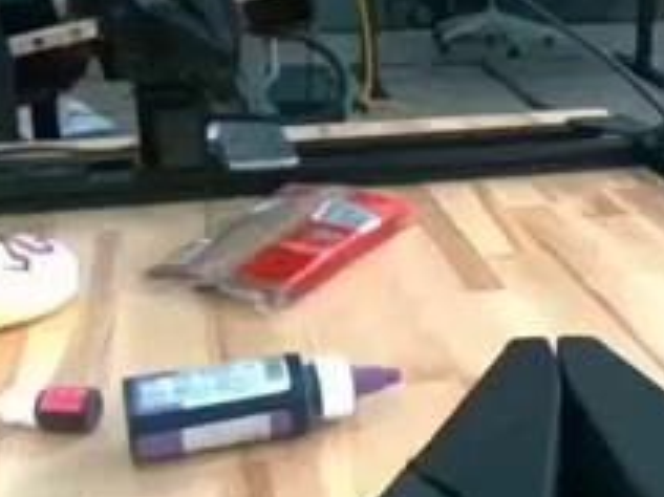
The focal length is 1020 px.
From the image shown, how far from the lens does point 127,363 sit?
21.02 inches

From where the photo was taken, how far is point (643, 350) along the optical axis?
0.51 metres

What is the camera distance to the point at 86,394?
471 millimetres

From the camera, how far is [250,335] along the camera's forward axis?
1.829ft

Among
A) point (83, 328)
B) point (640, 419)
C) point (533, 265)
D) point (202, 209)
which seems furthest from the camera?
point (202, 209)

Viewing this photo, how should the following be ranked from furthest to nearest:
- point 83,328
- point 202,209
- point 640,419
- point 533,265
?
point 202,209
point 533,265
point 83,328
point 640,419

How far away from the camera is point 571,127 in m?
0.85

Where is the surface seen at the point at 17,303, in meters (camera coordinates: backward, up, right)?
(-0.567, -0.028, -0.162)

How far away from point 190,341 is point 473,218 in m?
0.24

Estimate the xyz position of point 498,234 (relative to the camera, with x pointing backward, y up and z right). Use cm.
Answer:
(-67.6, 1.0, 11.3)

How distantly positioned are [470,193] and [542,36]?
463.9cm

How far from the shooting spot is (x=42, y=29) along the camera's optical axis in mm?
556

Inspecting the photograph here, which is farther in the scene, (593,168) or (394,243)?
(593,168)

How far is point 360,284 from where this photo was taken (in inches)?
24.14

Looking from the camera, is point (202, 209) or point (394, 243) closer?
point (394, 243)

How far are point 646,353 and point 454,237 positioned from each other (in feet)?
0.62

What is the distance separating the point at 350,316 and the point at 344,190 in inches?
6.22

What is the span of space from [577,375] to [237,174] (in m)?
0.68

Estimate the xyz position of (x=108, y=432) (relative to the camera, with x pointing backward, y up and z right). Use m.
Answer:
(-0.474, -0.081, -0.096)

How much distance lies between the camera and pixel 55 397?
47.1 centimetres

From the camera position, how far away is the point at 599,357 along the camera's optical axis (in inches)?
3.85

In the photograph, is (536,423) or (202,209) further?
(202,209)

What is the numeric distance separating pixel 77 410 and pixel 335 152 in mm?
396
